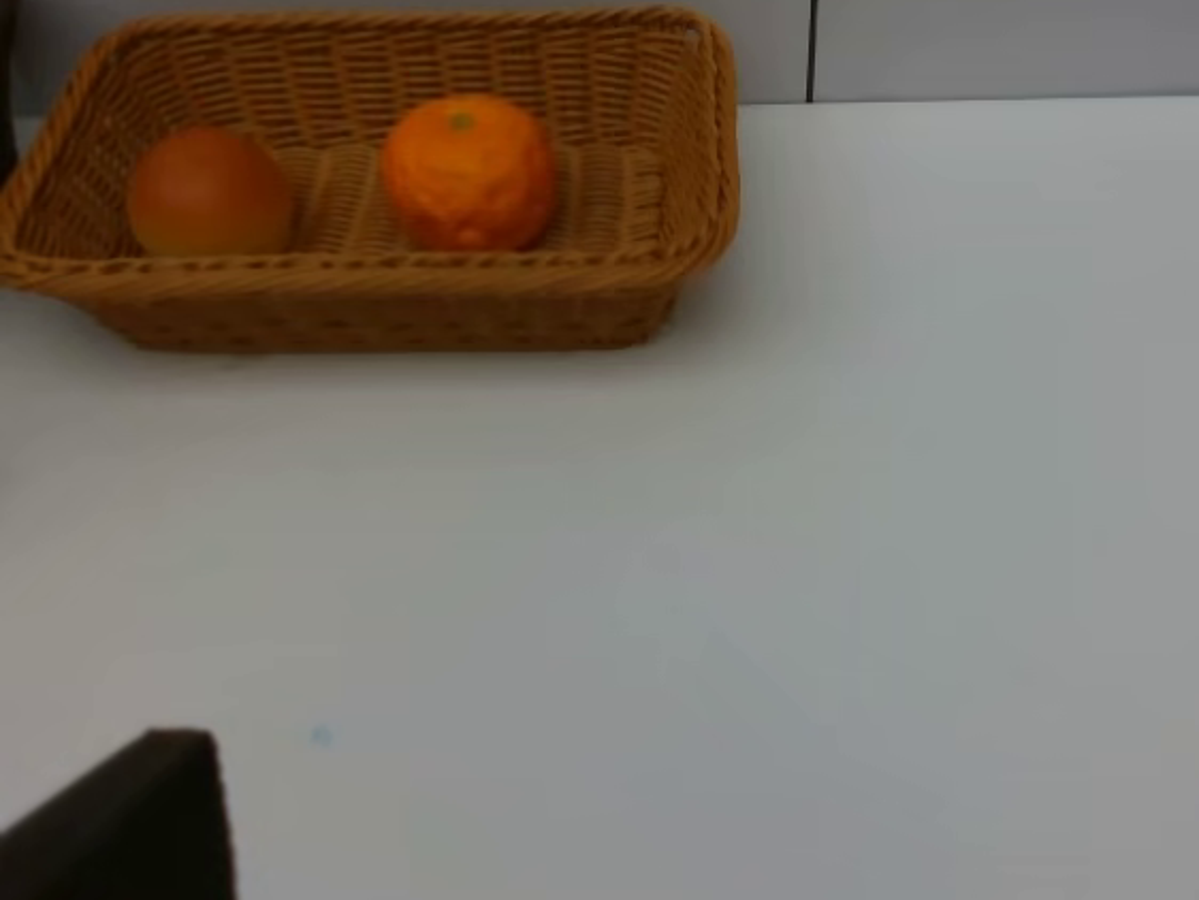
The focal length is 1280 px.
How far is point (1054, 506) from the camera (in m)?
0.488
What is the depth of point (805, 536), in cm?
48.2
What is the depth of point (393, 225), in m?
0.601
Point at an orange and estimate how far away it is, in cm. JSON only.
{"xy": [466, 163], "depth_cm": 54.6}
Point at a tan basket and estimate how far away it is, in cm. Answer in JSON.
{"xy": [632, 84], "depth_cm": 63.5}
